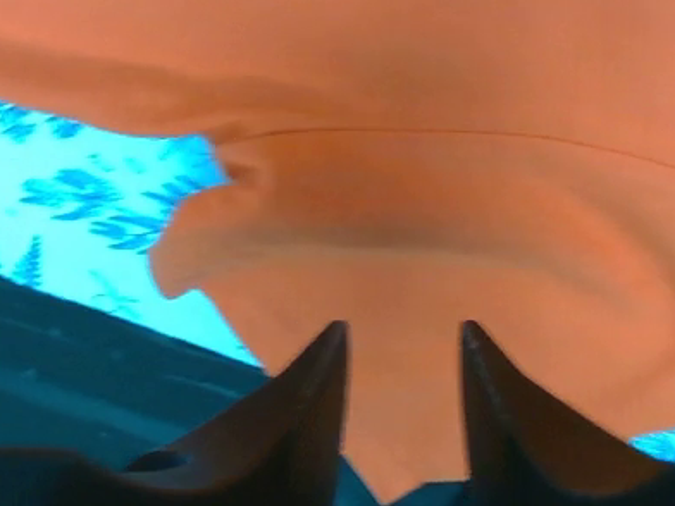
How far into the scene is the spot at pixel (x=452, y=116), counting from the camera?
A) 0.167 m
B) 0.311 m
A) 0.167 m
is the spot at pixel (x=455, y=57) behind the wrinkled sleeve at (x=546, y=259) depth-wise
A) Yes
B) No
B) No
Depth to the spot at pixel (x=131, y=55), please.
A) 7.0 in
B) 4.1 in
A) 7.0 in
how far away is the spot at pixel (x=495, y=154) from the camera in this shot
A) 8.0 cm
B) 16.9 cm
B) 16.9 cm
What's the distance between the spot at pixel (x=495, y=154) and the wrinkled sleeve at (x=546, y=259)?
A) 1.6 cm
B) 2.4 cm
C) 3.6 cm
C) 3.6 cm
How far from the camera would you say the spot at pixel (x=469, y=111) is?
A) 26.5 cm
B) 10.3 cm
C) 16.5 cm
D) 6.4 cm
C) 16.5 cm
